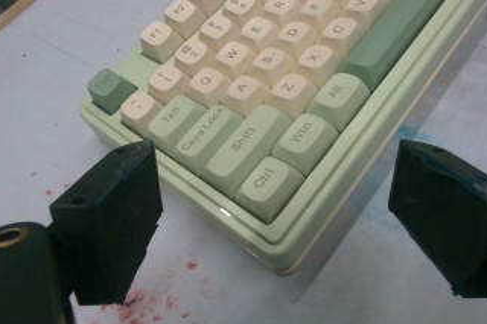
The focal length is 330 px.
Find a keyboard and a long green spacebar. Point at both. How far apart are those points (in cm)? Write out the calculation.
Keyboard: pixel (268, 87), depth ≈ 14.8 cm
Long green spacebar: pixel (376, 54), depth ≈ 13.7 cm
Gap in the image plane ≈ 4.6 cm
Depth gap = 14.8 - 13.7 = 1.1 cm
Total distance = √(gap in the image plane² + depth gap²) = √(4.6² + 1.1²) = 4.7 cm
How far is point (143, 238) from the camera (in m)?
0.09
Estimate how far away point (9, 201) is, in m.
0.20
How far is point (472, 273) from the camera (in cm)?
7.6
